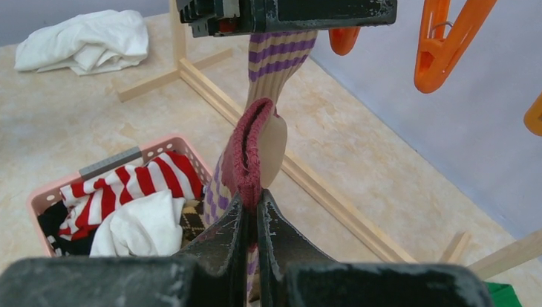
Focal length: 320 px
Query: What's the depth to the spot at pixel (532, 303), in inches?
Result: Looks like 19.7 in.
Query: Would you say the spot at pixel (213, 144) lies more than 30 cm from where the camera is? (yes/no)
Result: yes
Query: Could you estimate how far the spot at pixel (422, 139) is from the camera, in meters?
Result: Depth: 0.664 m.
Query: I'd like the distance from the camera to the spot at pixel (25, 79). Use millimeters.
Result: 588 mm or so.
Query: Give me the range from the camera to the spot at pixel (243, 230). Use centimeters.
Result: That's 9.9 cm.
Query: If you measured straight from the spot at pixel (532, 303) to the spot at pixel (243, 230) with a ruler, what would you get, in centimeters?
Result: The distance is about 61.0 cm.
